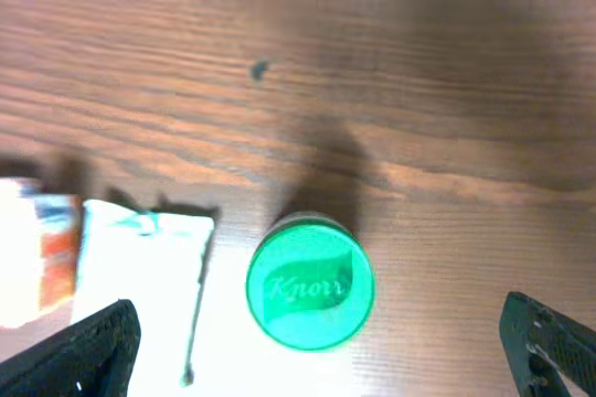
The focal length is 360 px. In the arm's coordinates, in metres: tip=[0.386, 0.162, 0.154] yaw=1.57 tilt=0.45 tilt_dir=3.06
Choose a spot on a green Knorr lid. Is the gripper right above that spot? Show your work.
Green Knorr lid: at (310, 285)
Going straight down, the gripper lands at: (307, 270)
Error right in the image ≈ 0.001 m
Error up in the image ≈ -0.007 m
Image right, in the arm's axes = (cos(yaw), sin(yaw)) = (cos(1.57), sin(1.57)) = (0.001, 1.000)
Image up, in the arm's axes = (-sin(yaw), cos(yaw)) = (-1.000, 0.001)
Move = error right · image right + error up · image up = 0.001 · (0.001, 1.000) + (-0.007) · (-1.000, 0.001) = (0.007, 0.001) m
Goal = tip + move = (0.386, 0.162) + (0.007, 0.001) = (0.393, 0.163) m
Distance to move = √(0.007² + 0.001²) = 0.007 m
Lined up (within 0.02 m)? 0.007 < 0.02, so yes
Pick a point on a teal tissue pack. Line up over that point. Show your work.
Teal tissue pack: at (146, 287)
Going straight down, the gripper lands at: (307, 270)
Error right in the image ≈ -0.107 m
Error up in the image ≈ -0.023 m
Image right, in the arm's axes = (cos(yaw), sin(yaw)) = (cos(1.57), sin(1.57)) = (0.001, 1.000)
Image up, in the arm's axes = (-sin(yaw), cos(yaw)) = (-1.000, 0.001)
Move = error right · image right + error up · image up = -0.107 · (0.001, 1.000) + (-0.023) · (-1.000, 0.001) = (0.023, -0.107) m
Goal = tip + move = (0.386, 0.162) + (0.023, -0.107) = (0.409, 0.055) m
Distance to move = √(0.023² + (-0.107)²) = 0.109 m
Lined up before moving (within 0.02 m)? 0.109 ≥ 0.02, so no
